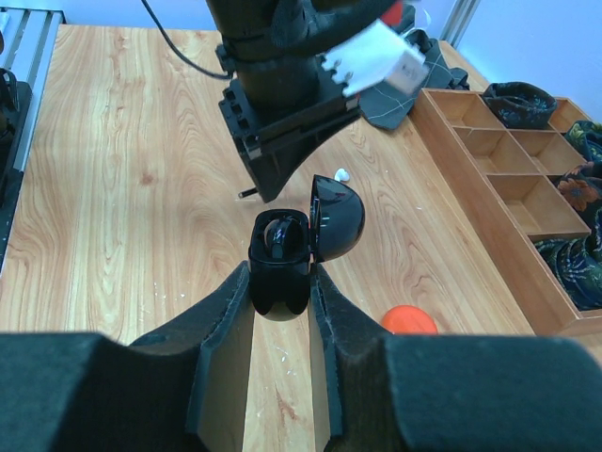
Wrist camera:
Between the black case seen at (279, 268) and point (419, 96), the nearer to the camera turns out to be the black case seen at (279, 268).
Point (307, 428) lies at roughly two hundred sixty-three millimetres from the camera.
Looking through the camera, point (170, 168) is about three hundred ninety-nine millimetres away.
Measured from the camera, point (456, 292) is three hundred fifty-nine millimetres away.
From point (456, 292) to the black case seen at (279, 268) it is three hundred two millimetres.
